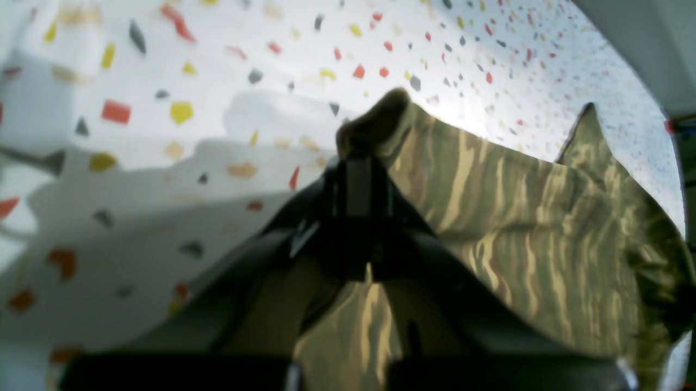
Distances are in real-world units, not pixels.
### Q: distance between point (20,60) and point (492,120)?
Roughly 0.326 meters.

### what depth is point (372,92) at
Roughly 0.209 meters.

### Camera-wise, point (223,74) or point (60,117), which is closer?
Point (60,117).

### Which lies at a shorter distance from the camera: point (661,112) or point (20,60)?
Point (20,60).

